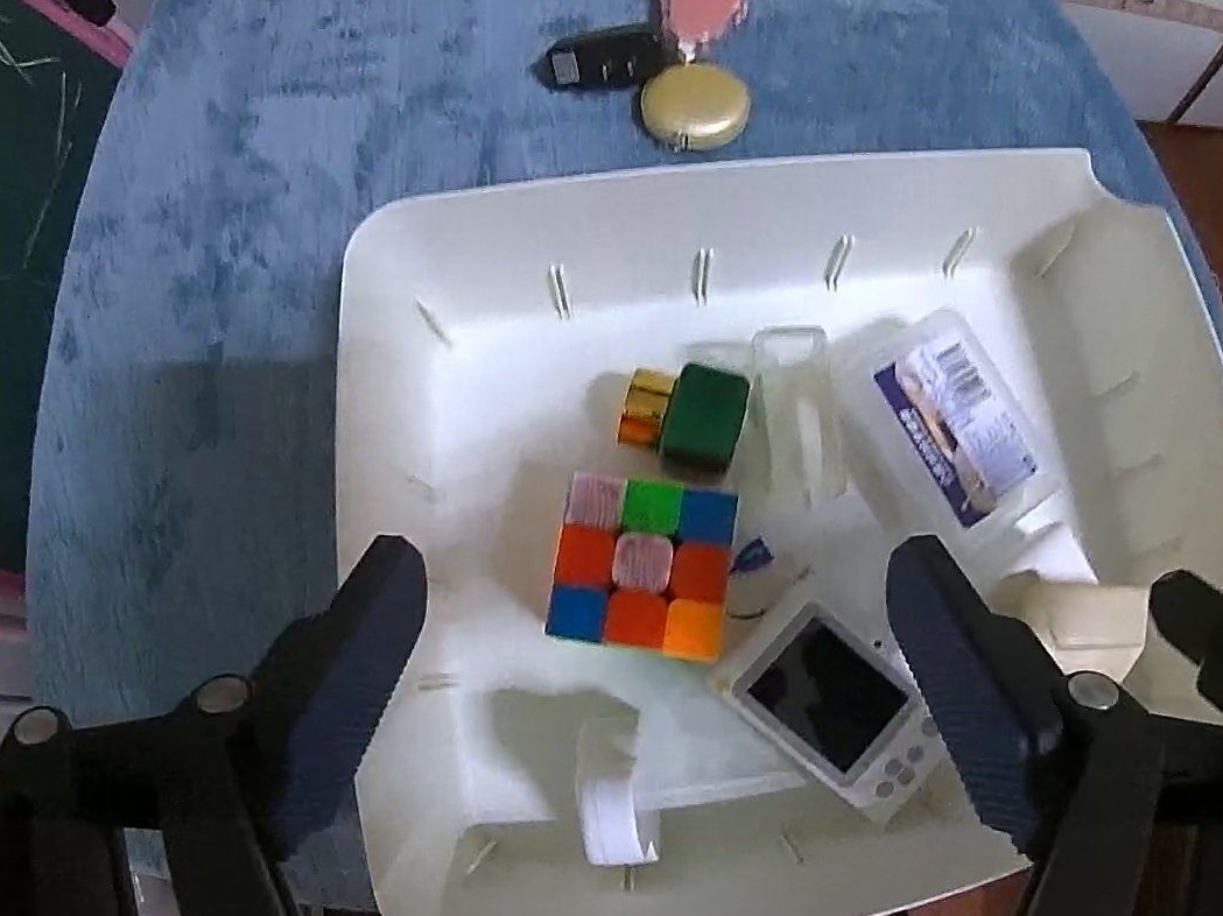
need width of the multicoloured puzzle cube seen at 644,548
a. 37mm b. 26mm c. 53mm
c.
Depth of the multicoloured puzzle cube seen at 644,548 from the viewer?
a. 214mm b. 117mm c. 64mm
a.
